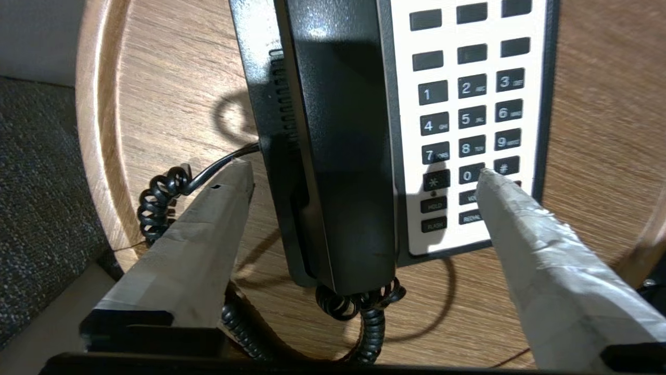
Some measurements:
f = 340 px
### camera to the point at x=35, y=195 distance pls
roughly 38.3 cm

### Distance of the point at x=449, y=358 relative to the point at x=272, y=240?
roughly 17.3 cm

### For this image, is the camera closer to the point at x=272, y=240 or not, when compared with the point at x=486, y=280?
yes

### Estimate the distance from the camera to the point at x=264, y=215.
roughly 20.9 cm

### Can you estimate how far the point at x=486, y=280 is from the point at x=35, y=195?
roughly 47.9 cm

